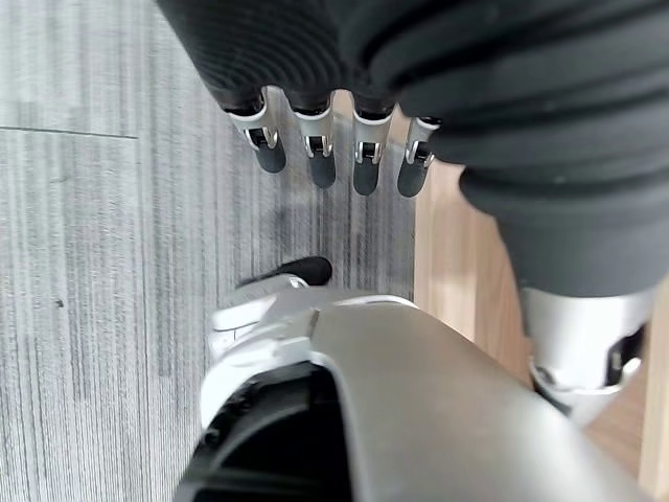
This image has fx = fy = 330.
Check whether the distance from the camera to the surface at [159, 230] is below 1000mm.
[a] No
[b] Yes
b
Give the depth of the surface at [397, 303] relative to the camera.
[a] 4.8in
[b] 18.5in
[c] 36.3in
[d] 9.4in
a
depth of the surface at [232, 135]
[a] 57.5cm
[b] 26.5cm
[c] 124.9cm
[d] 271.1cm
a
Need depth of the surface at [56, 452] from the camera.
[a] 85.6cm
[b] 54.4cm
b
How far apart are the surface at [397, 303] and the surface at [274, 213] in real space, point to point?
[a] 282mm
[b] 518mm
b
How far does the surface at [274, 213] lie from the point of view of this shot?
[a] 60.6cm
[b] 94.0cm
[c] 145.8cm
a
